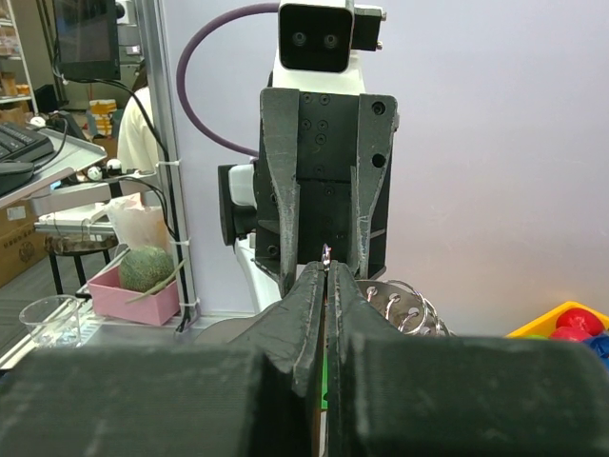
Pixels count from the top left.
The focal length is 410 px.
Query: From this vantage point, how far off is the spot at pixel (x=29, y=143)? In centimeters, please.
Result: 55.1
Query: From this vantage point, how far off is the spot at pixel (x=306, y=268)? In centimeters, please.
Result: 13.6
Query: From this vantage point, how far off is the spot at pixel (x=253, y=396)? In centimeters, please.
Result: 3.4
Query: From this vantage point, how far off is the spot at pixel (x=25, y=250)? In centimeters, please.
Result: 284.1
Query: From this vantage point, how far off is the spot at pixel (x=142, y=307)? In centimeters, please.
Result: 83.0
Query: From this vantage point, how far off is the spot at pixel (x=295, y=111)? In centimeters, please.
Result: 21.9
